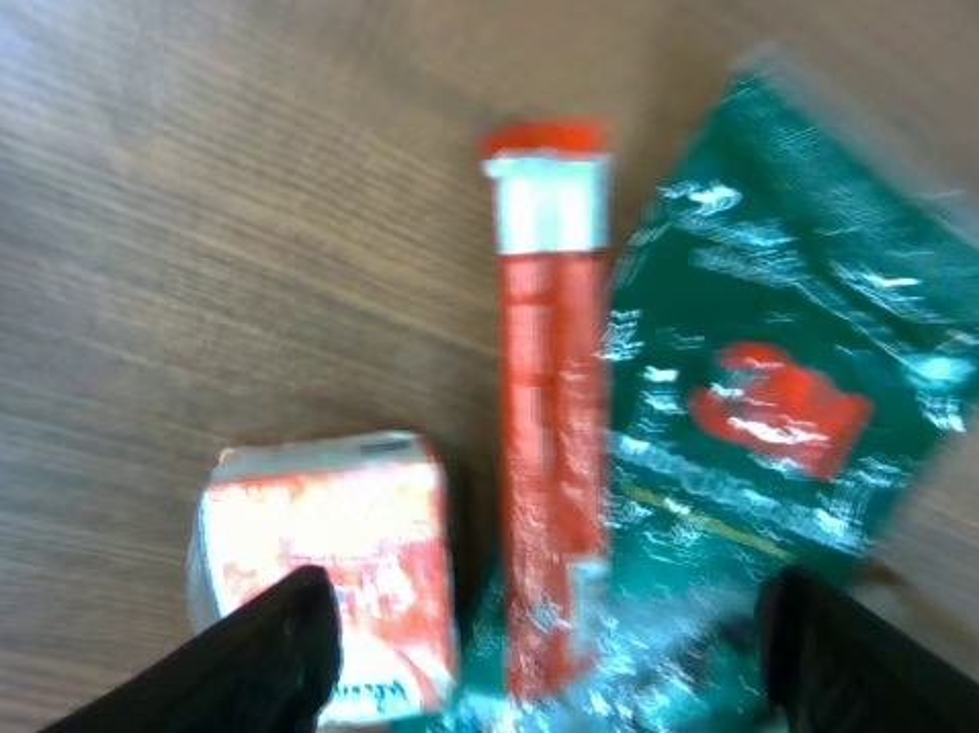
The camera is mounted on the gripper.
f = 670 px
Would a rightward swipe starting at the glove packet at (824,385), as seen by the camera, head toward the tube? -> no
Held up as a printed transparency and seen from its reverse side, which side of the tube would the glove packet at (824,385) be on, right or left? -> left
